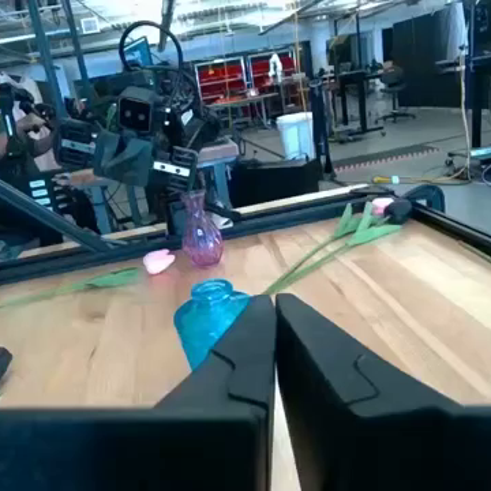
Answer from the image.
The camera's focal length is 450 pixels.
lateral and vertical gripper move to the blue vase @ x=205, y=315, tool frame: Left: 2.5 centimetres; down: 11.5 centimetres.
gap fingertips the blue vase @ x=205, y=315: 23.5 centimetres.
